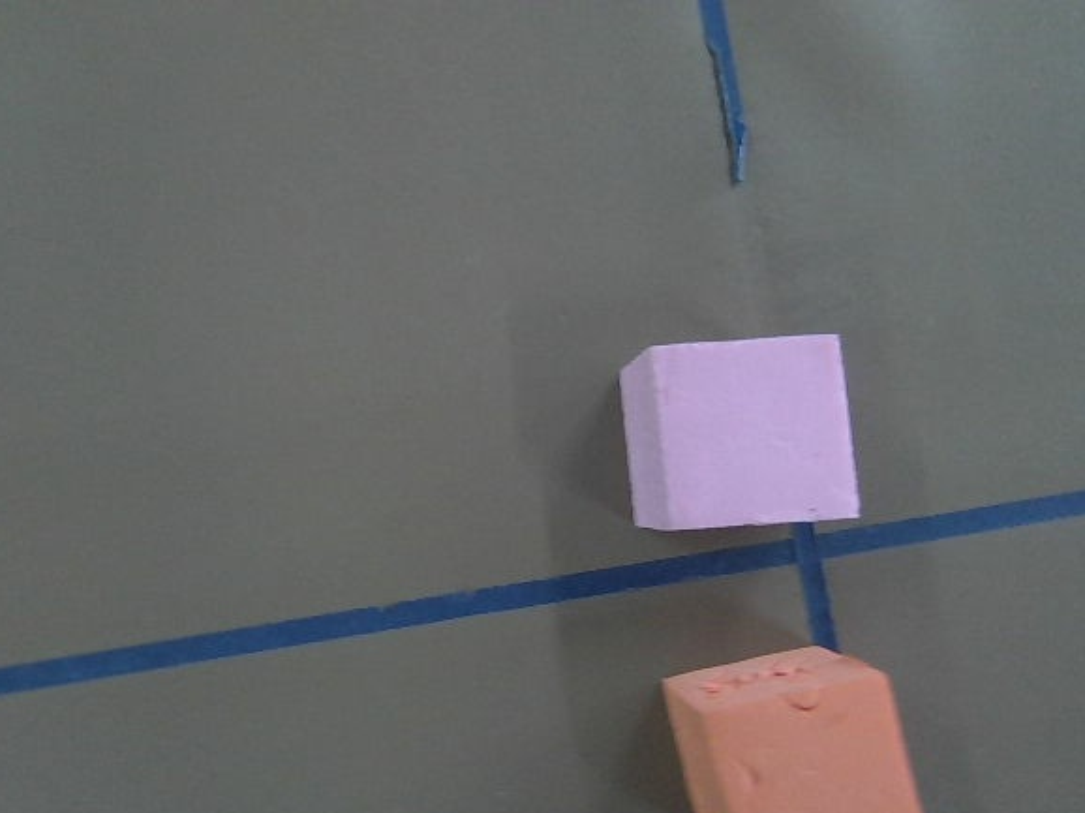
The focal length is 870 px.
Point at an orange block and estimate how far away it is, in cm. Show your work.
Location: (800, 780)
Endpoints: (689, 795), (904, 741)
Size in the image = √((904 - 689)² + (795 - 741)²) = 222 px
Physical size ≈ 7.6 cm
Distance from the camera = focal length · physical size / size in the image = 870 · 7.6 / 222 = 29.8 cm
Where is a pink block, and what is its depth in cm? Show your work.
Location: (736, 423)
Endpoints: (628, 441), (849, 425)
Size in the image = √((849 - 628)² + (441 - 425)²) = 222 px
Physical size ≈ 7.6 cm
Distance from the camera = focal length · physical size / size in the image = 870 · 7.6 / 222 = 29.8 cm
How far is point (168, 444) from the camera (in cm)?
32.9
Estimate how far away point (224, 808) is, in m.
0.324
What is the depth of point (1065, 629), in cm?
34.8
